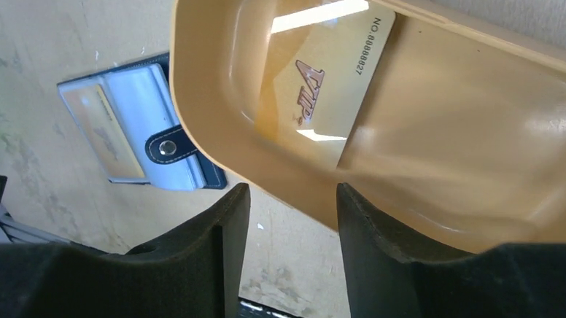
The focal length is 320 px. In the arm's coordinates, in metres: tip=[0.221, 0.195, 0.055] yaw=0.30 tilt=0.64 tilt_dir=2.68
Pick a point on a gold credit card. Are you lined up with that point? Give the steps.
Gold credit card: pixel (330, 27)
Where the gripper would land if lowered straight down: (320, 161)
Offset right in the picture: about 0.004 m
Offset up in the picture: about 0.069 m
Picture right, in the arm's axes = (cos(yaw), sin(yaw)) = (cos(0.30), sin(0.30)) = (0.955, 0.296)
Picture up, in the arm's axes = (-sin(yaw), cos(yaw)) = (-0.296, 0.955)
Move = offset right * picture right + offset up * picture up = 0.004 * (0.955, 0.296) + 0.069 * (-0.296, 0.955) = (-0.017, 0.067) m
New position = tip + move = (0.221, 0.195) + (-0.017, 0.067) = (0.204, 0.262) m
Distance to move = sqrt((-0.017)^2 + 0.067^2) = 0.069 m
Lined up (within 0.02 m)? 0.069 >= 0.02, so no
